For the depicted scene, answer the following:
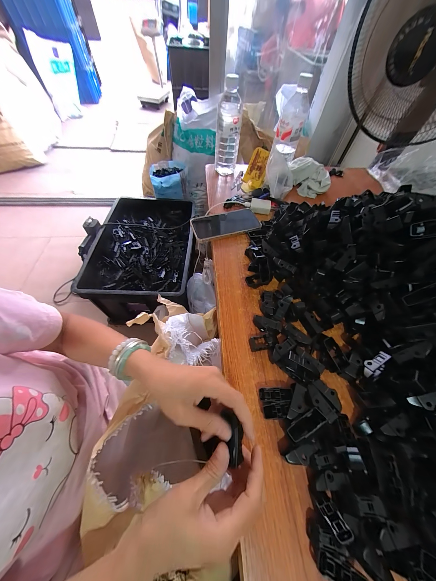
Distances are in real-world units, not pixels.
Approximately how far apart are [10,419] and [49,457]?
0.09 m

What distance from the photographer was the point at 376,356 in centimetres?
28.4

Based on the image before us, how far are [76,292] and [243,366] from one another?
2.196ft

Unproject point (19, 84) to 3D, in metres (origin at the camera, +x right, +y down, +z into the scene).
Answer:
(-1.635, -1.693, 1.550)

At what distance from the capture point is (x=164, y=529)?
15.9 centimetres

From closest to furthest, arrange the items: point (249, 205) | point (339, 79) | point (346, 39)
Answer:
point (249, 205), point (346, 39), point (339, 79)

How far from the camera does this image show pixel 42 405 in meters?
0.23

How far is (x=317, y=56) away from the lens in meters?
0.95

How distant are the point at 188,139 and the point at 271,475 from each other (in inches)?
50.31

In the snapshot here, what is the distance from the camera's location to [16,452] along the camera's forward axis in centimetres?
19.4

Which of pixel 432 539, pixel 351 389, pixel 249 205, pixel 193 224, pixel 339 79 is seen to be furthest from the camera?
pixel 339 79

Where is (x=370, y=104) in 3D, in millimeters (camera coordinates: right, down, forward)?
(783, -959, 970)

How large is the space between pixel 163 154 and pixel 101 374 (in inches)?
47.62

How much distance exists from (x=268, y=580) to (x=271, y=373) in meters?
0.20

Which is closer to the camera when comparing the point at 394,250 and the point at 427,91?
the point at 394,250

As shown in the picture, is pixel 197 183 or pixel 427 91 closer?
pixel 427 91

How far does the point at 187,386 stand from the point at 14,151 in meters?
2.28

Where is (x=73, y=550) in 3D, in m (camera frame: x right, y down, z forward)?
(-0.180, 0.323, 0.234)

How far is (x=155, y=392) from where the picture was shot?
210mm

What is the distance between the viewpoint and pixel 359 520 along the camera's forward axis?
0.21m

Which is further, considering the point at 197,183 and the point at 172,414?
the point at 197,183

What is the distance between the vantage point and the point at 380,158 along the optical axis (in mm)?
625

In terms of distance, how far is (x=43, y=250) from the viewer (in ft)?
3.93
